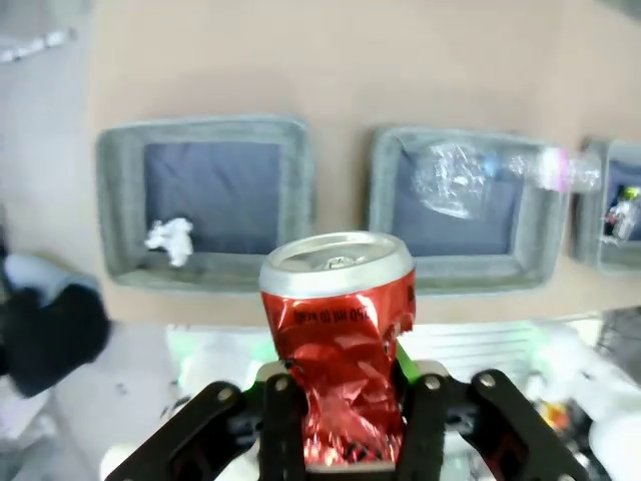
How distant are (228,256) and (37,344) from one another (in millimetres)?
1095

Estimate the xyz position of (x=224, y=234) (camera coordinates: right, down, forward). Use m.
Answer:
(-0.145, -0.014, 0.514)

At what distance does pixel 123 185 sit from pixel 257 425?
482 mm

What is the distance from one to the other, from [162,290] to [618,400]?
84.2 cm

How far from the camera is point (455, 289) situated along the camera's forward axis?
497 mm

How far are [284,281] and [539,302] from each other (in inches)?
24.24

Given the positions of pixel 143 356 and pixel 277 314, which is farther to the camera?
pixel 143 356

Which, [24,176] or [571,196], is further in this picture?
[24,176]

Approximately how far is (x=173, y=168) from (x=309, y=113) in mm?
207

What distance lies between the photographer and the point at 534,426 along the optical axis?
8.1 centimetres

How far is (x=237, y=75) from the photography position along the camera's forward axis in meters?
0.452

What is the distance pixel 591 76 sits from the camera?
0.450 metres

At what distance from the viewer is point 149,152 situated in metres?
0.471

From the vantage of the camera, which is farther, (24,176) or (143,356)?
(143,356)

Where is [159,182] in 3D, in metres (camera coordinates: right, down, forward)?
(-0.239, -0.090, 0.486)

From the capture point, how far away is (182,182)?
48.8cm

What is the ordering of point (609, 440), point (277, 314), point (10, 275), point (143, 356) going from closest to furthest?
point (277, 314) < point (609, 440) < point (10, 275) < point (143, 356)

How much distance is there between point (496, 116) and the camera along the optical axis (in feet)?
1.560

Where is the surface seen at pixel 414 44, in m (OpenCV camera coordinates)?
(0.124, -0.279, 0.444)

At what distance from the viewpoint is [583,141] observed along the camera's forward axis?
1.590 feet

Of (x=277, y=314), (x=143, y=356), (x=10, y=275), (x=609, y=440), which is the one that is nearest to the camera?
(x=277, y=314)

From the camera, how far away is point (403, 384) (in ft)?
0.366

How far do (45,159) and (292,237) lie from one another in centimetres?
147.5
